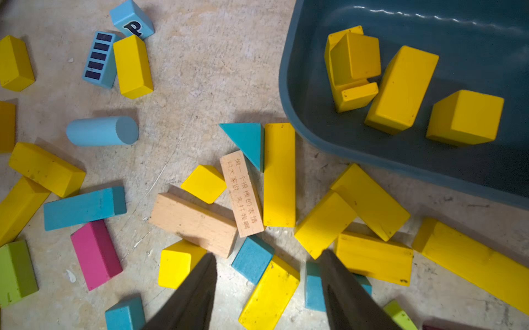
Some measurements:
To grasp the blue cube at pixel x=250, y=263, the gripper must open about 1 inch.
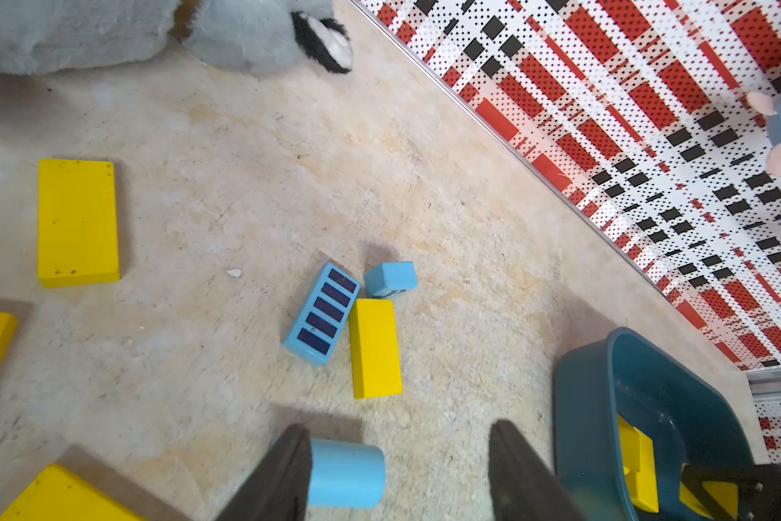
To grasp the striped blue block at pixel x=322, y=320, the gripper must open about 1 inch.
